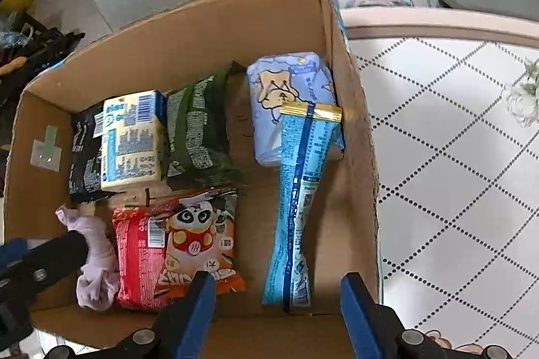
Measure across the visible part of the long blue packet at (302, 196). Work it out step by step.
Real span ≈ 15.7 cm
Edges: (292, 307), (312, 103)
Apparent span = √((312 - 292)² + (307 - 103)²) = 205 px
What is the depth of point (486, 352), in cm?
6.4
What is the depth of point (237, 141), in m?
0.271
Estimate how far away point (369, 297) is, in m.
0.098
